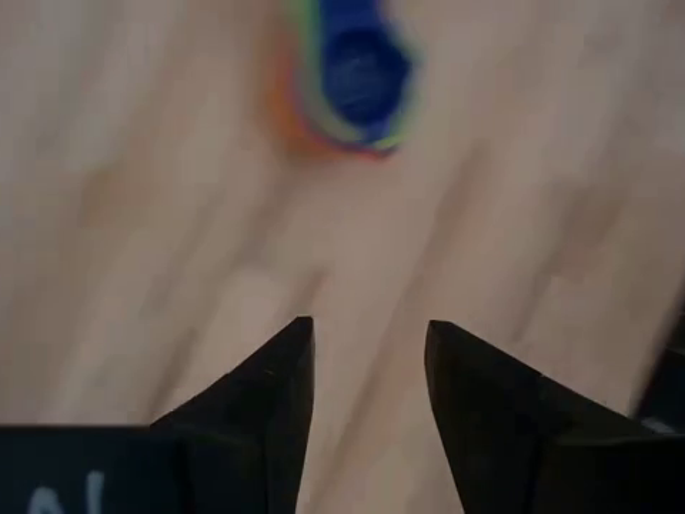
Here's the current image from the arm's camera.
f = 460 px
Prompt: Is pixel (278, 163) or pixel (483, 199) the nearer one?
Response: Pixel (278, 163)

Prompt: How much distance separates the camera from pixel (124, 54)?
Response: 27cm

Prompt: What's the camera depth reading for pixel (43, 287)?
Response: 27cm

